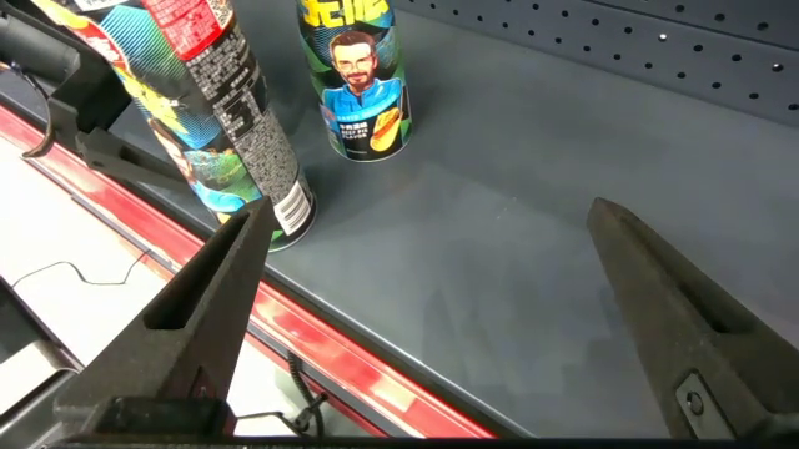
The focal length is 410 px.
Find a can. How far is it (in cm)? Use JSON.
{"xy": [347, 26], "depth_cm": 22.4}
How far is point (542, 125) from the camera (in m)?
0.30
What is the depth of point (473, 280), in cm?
23.3
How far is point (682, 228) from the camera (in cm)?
24.4
